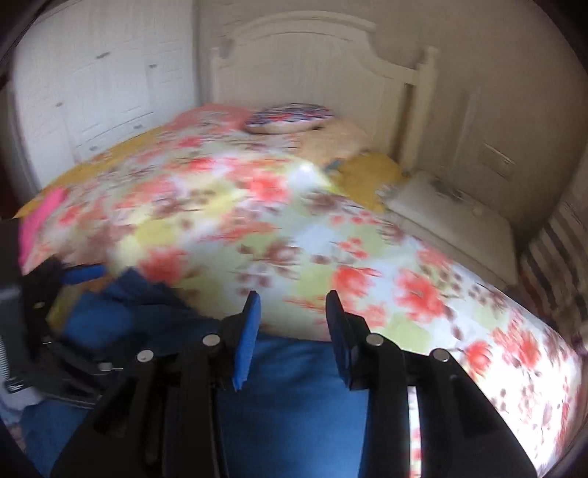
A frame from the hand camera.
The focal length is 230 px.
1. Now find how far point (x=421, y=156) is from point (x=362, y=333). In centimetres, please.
about 99.7 centimeters
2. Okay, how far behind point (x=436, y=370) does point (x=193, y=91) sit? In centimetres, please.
about 152.4 centimeters
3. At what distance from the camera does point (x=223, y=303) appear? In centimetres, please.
about 23.2 centimeters
